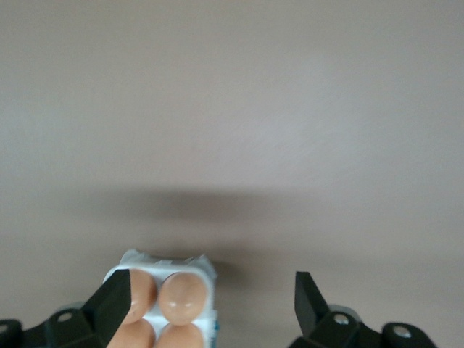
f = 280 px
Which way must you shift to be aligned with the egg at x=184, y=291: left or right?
left
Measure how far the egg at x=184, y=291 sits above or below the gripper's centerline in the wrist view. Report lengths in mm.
down by 42
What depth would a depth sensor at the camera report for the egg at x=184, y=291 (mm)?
227
